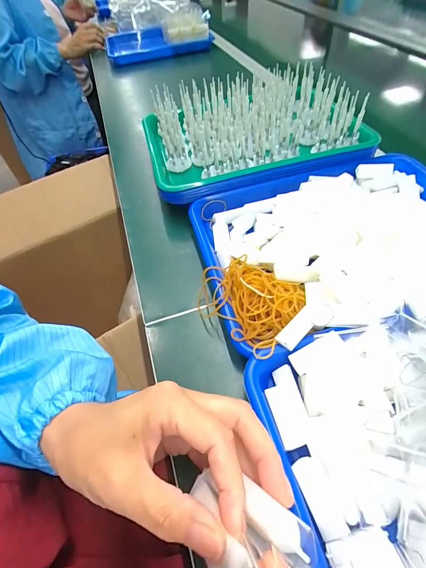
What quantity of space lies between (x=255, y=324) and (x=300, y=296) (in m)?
0.05

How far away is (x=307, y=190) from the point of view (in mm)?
395

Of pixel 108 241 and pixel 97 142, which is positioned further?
pixel 97 142

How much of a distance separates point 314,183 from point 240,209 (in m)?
0.11

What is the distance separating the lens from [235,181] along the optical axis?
405 millimetres

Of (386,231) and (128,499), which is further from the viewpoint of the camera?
(386,231)

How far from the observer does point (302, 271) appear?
304mm

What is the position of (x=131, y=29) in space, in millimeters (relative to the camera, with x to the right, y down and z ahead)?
(-275, -856, 989)

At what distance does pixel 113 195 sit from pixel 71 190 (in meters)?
0.11

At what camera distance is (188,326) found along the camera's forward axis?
1.034ft

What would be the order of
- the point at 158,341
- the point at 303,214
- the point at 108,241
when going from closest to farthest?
the point at 158,341 → the point at 303,214 → the point at 108,241

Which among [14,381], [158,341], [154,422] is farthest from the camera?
[158,341]

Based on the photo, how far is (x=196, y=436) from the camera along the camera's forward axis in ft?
0.53

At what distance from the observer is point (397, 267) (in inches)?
11.22

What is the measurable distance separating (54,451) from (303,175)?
1.371ft

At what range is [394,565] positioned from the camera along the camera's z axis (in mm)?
168

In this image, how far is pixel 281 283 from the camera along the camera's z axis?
29.4cm

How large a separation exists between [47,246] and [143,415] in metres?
0.86

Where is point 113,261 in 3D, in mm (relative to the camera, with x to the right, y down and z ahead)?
(-306, -69, 905)

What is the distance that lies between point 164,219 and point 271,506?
36.0cm

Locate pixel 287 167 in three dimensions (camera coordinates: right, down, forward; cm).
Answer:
(10.4, -16.4, 41.2)

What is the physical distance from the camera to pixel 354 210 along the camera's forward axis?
1.157ft

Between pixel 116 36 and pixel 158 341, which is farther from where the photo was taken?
pixel 116 36
